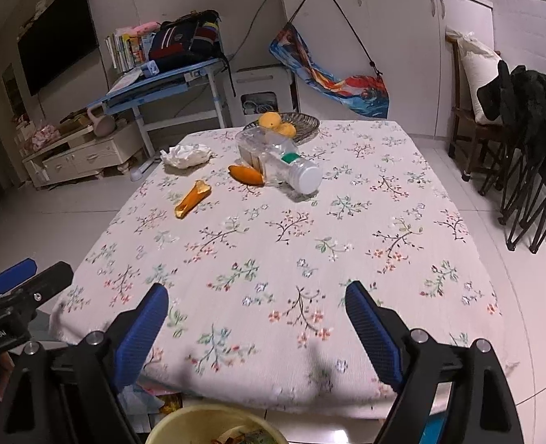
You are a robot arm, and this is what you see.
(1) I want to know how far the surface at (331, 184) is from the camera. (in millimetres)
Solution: 328mm
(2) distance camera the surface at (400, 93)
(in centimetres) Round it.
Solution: 104cm
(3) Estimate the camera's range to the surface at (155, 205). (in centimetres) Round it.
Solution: 35cm
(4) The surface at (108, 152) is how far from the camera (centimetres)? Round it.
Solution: 136cm
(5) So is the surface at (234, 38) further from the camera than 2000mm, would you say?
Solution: nope
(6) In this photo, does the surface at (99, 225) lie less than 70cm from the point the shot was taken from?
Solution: nope
